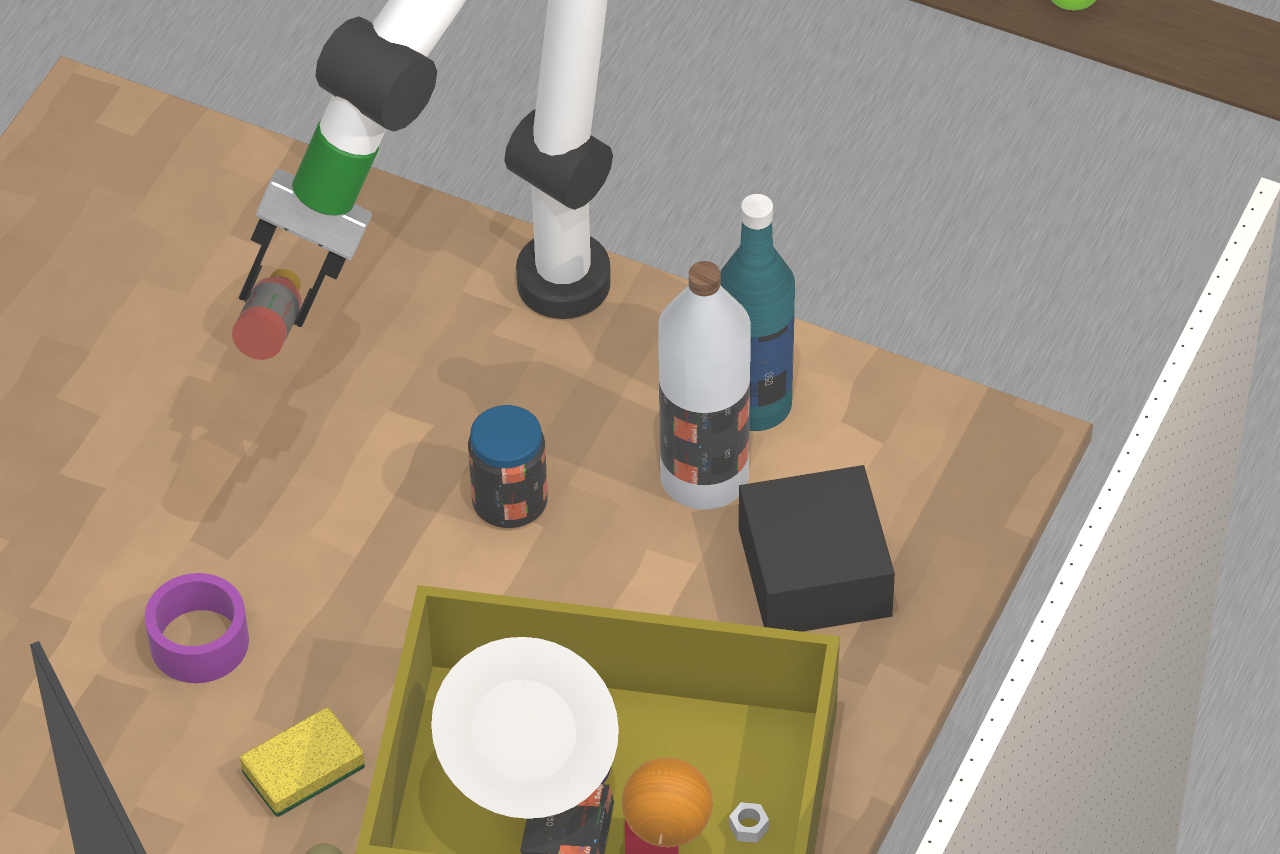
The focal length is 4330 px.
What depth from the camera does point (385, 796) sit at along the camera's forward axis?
395.8 cm

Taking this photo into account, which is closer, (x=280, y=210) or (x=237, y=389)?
(x=280, y=210)

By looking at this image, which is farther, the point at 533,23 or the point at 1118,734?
the point at 533,23

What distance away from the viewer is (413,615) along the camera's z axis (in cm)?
405.0

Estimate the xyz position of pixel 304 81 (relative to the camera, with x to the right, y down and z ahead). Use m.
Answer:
(-0.450, -0.464, 5.815)

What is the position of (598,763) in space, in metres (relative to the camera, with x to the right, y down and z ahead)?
(-0.038, 0.310, 3.986)

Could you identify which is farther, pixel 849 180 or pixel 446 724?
pixel 849 180

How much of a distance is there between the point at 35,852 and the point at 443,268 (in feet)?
2.60

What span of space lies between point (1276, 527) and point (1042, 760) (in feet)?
5.21

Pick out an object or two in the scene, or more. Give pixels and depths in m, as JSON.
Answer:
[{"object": "bottle", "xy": [704, 392], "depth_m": 4.123}]

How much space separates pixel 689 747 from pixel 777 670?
0.373ft

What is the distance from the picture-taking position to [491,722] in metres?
3.99

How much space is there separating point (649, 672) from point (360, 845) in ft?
1.20

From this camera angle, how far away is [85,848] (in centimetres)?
374.7

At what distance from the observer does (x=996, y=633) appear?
206.61 inches

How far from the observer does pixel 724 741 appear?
409.9 centimetres

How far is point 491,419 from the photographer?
13.782 feet

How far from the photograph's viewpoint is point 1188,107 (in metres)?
5.77
